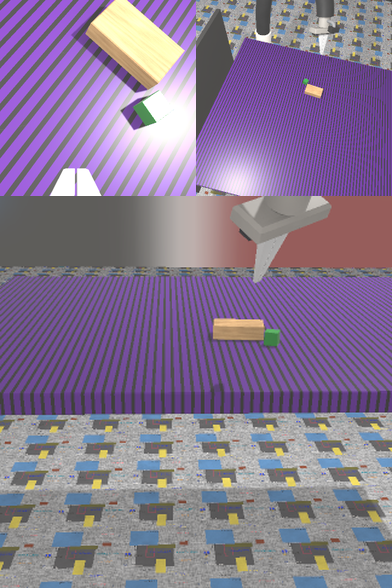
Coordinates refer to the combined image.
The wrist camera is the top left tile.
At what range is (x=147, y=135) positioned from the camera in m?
0.276

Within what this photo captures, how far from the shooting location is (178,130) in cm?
28.6

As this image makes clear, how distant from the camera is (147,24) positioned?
27.9 cm

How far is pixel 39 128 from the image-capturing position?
24.9 cm

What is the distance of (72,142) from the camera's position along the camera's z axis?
0.254 meters

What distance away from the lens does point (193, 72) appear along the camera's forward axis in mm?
307

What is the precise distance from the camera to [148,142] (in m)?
0.274

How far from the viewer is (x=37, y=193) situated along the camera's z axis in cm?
23.6

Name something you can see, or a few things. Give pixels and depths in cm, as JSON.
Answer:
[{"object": "cube", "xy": [153, 108], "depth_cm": 26.0}, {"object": "block", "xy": [134, 42], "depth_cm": 27.0}]
